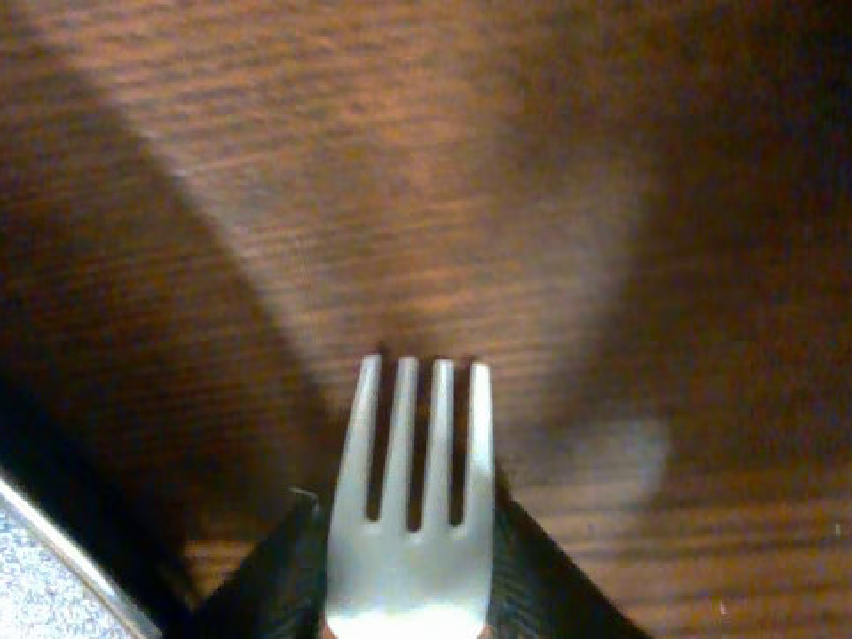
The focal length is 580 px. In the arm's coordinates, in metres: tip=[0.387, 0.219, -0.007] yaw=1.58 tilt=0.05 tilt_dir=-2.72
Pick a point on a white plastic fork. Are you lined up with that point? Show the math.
White plastic fork: pixel (407, 575)
Going straight down, the gripper lands at: (403, 530)
Gap right in the picture ~ 0.000 m
Gap up in the picture ~ 0.005 m (measured parallel to the ground, though from here the point appears below the landing spot)
Picture right, in the arm's axes = (cos(yaw), sin(yaw)) = (cos(1.58), sin(1.58)) = (-0.009, 1.000)
Picture up, in the arm's axes = (-sin(yaw), cos(yaw)) = (-1.000, -0.009)
Move = gap right * picture right + gap up * picture up = 0.000 * (-0.009, 1.000) + 0.005 * (-1.000, -0.009) = (-0.005, 0.000) m
Goal = tip + move = (0.387, 0.219) + (-0.005, 0.000) = (0.382, 0.219) m
Length of the move = sqrt((-0.005)**2 + 0.000**2) = 0.005 m
Lined up (within 0.02 m)? 0.005 < 0.02, so yes
